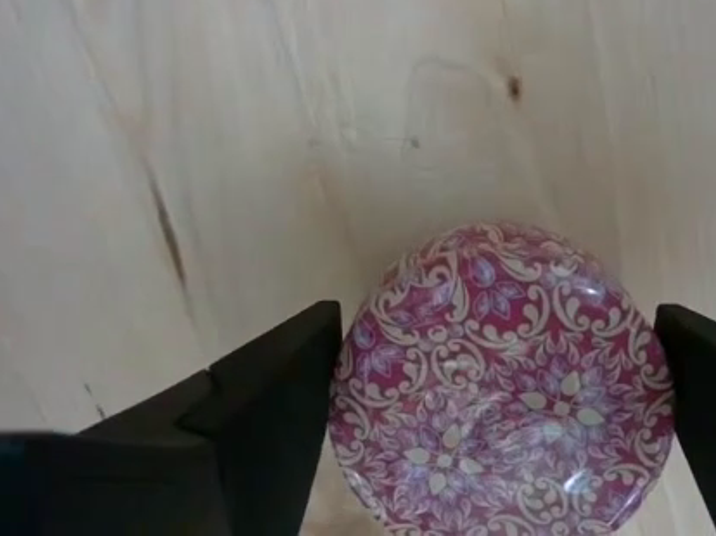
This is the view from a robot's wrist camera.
The distance between the camera and the pink patterned candle tin at x=502, y=379 comes out to 9.1 cm.
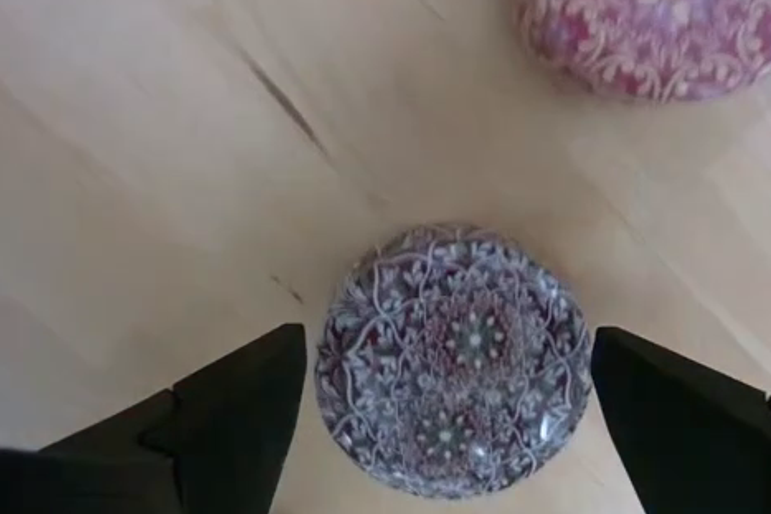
The distance between the camera and the pink tin at x=681, y=19 comes out to 10.2 cm.
